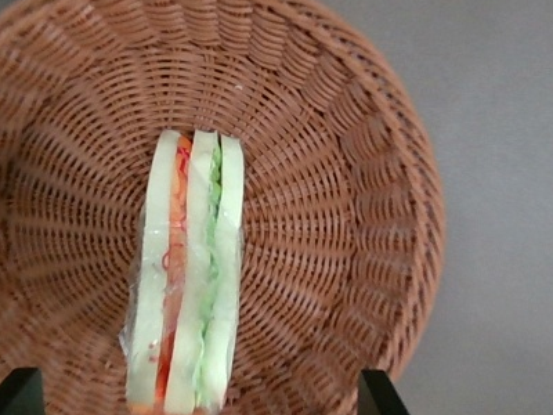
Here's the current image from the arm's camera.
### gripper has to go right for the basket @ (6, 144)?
no

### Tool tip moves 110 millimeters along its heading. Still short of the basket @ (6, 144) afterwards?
yes

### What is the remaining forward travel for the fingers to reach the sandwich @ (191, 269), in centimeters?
9.4

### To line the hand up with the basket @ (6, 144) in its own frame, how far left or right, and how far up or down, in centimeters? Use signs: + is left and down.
12.8, -6.3

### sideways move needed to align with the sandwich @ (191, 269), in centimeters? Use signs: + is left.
1.2

